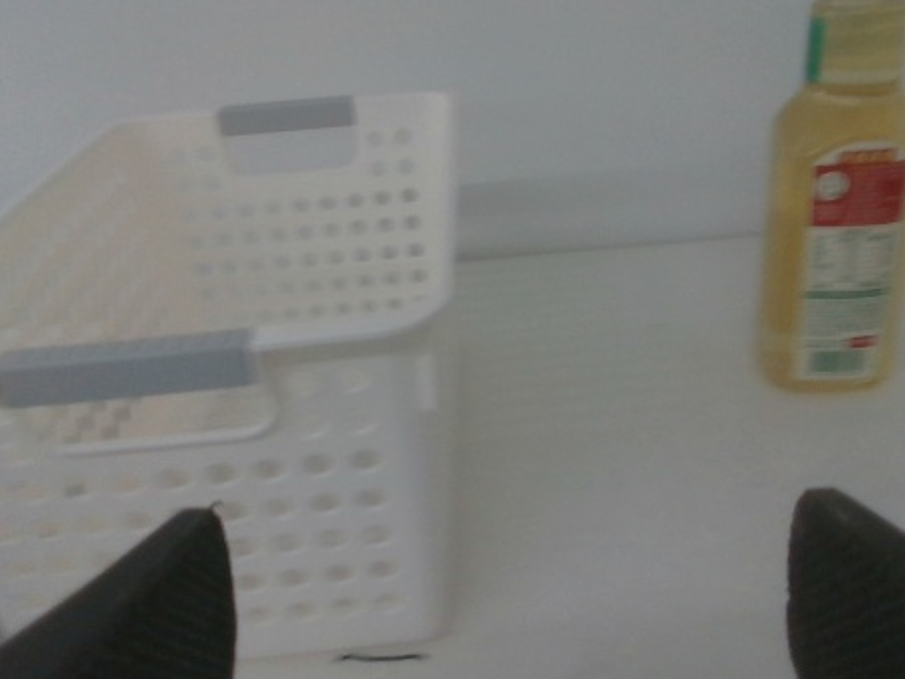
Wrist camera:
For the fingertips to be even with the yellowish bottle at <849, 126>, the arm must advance 11.7 inches.
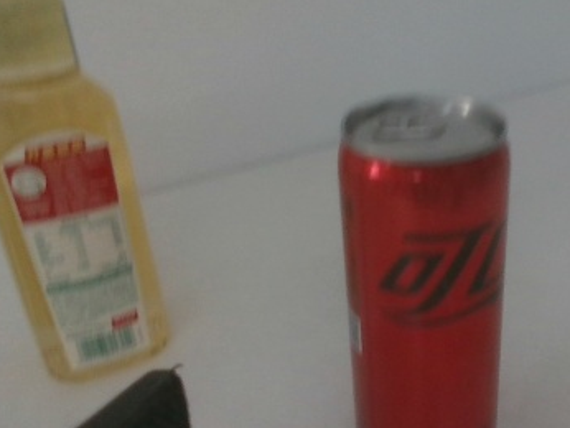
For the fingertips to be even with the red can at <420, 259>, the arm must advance 4.4 inches.
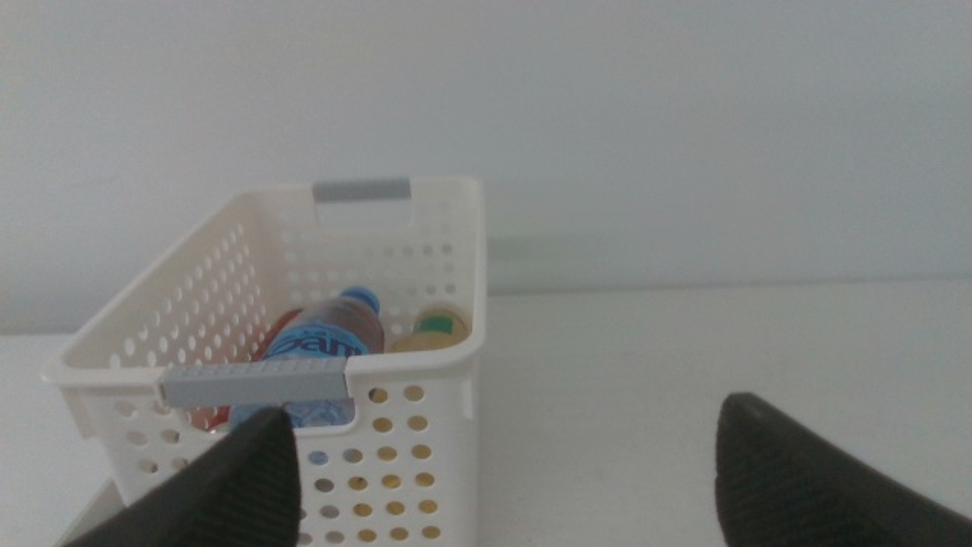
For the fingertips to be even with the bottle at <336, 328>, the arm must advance 9.4 inches.
